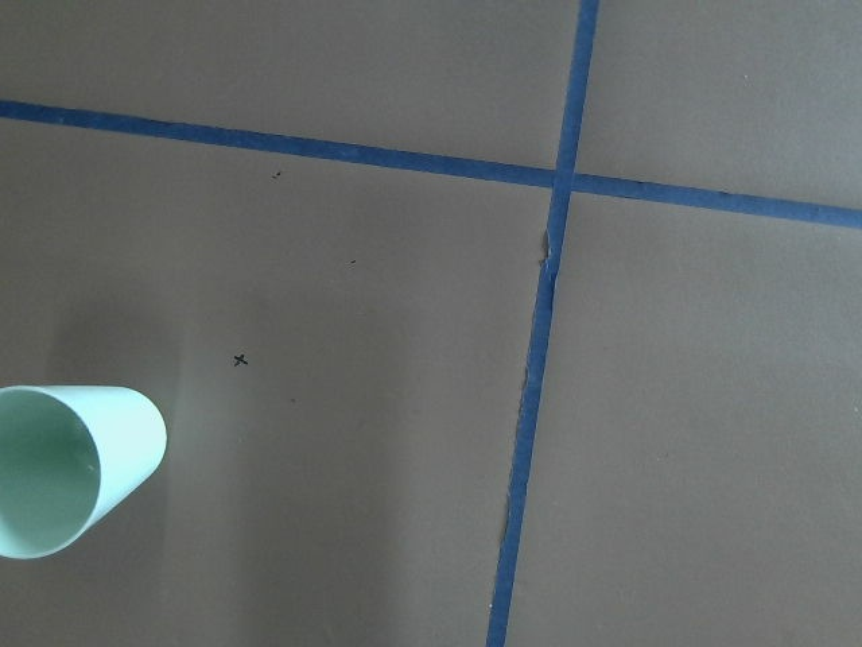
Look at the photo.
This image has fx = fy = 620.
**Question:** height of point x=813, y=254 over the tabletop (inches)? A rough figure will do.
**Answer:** 0 inches

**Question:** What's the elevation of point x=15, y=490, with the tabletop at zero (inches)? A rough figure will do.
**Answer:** 2 inches

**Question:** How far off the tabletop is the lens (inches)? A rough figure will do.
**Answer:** 14 inches

